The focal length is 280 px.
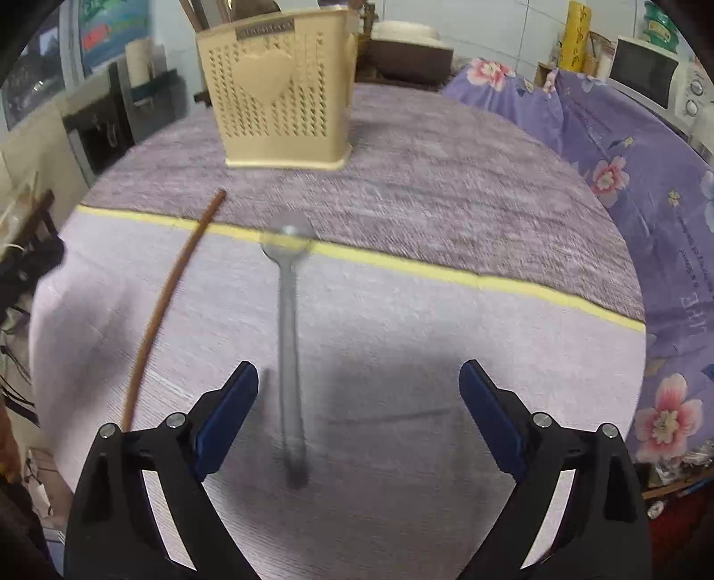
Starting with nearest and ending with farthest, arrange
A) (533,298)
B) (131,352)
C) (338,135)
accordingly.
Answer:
(131,352) → (533,298) → (338,135)

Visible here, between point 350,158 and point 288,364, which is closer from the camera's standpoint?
point 288,364

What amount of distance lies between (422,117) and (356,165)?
20.8 cm

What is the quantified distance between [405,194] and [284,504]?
0.231 meters

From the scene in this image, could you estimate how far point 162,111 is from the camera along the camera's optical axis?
0.660 metres

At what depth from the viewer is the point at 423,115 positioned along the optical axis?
0.366 metres

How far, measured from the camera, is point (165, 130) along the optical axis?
1.211 feet

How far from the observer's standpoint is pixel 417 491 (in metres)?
0.094

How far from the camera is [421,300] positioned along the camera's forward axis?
0.514 feet

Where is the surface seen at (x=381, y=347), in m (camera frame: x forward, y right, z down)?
(0.139, 0.012, 0.031)

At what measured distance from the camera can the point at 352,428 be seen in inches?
4.45

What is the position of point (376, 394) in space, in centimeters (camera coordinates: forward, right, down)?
(12.3, 0.9, 5.1)

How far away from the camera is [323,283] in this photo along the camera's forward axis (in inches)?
6.40

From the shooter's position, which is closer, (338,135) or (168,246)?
(168,246)

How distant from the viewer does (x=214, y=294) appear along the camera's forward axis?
0.156 metres

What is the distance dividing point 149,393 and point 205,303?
2.62 inches

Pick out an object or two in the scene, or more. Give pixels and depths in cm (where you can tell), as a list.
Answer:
- brown chopstick [167, 293]: 15.2 cm
- metal spoon [290, 330]: 14.3 cm
- floral purple cover [625, 147]

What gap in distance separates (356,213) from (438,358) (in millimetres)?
123
